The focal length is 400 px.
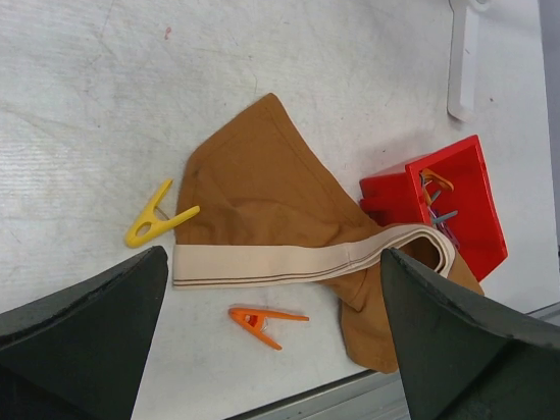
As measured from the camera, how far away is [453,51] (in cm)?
52.2

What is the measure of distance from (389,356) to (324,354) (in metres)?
0.065

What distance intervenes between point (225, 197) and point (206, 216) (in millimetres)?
29

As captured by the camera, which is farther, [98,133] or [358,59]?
[358,59]

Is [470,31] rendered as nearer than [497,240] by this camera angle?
No

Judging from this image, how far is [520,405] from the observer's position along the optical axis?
6.0 cm

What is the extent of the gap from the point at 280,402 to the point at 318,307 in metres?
0.093

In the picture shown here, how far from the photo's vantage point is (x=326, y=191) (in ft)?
1.301

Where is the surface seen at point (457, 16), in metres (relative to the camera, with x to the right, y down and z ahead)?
(0.238, -0.259, 0.528)

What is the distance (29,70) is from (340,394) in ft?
1.265

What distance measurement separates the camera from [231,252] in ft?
1.081

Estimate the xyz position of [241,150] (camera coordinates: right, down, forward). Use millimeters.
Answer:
(-34, -52, 354)

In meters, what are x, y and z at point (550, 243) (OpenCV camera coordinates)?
(0.446, 0.055, 0.646)

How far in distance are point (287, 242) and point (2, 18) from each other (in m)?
0.261

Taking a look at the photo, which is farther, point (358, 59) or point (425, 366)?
point (358, 59)

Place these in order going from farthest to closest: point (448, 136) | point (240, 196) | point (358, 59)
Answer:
1. point (448, 136)
2. point (358, 59)
3. point (240, 196)

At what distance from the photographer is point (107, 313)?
0.331 feet

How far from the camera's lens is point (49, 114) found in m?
0.280

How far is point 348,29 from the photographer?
432mm

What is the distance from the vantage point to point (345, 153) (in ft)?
1.379

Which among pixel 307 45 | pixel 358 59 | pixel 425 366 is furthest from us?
pixel 358 59

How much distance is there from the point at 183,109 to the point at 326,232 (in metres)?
0.167

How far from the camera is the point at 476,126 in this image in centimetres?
54.9
